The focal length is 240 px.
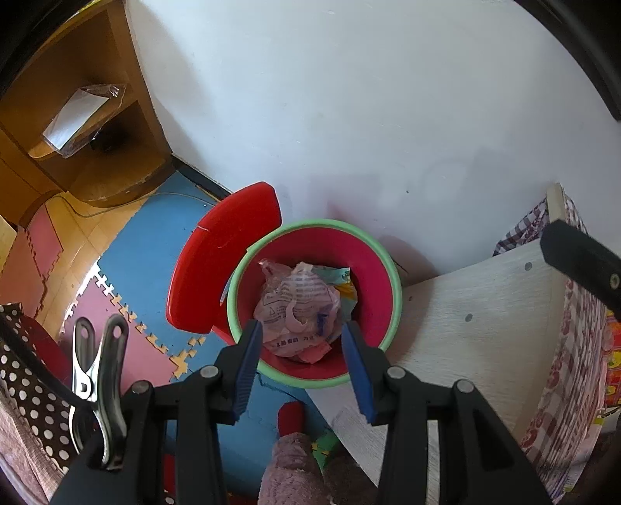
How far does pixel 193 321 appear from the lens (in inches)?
14.37

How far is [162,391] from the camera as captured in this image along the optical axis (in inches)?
2.68

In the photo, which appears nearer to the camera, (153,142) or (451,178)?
(451,178)

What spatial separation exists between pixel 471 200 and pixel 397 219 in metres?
0.152

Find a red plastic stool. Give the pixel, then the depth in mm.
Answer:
[217,264], 391 mm

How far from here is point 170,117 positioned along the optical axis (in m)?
0.519

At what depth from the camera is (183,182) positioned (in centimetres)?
84.1

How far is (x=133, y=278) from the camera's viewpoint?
0.734m

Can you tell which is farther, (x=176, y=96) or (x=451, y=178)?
(x=176, y=96)

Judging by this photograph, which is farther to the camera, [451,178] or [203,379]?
[451,178]

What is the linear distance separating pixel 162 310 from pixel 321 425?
0.699 meters

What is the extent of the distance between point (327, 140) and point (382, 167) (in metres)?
0.096

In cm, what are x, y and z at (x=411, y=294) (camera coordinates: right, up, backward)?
(23.4, -6.2, -46.1)

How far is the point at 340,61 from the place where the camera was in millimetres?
202

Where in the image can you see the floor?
(78, 233)

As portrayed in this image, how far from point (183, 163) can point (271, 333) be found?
2.388 ft

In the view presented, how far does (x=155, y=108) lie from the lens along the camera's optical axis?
50.6 centimetres

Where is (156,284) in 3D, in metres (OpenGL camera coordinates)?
(-0.520, -0.069, -0.745)

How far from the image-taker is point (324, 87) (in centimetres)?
25.0
